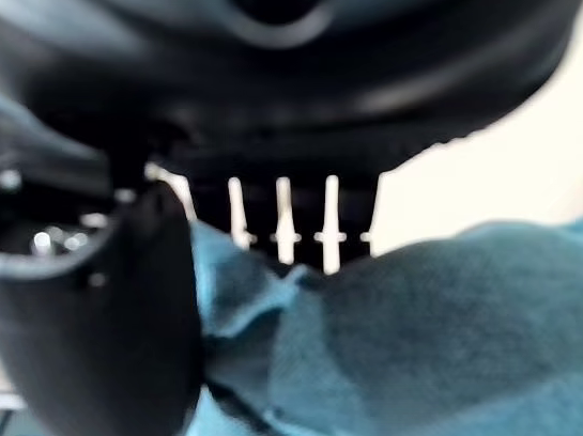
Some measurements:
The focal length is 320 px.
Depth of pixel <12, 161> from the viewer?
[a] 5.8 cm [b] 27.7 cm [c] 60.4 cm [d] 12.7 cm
a

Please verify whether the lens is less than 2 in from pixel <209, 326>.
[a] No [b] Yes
a

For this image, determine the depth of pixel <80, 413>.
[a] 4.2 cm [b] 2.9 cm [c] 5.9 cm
c

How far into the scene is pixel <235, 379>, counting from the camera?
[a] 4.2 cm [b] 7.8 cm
b

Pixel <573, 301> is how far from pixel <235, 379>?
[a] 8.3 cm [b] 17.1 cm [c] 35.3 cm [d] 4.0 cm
a

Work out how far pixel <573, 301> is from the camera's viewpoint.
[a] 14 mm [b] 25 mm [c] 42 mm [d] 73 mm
d

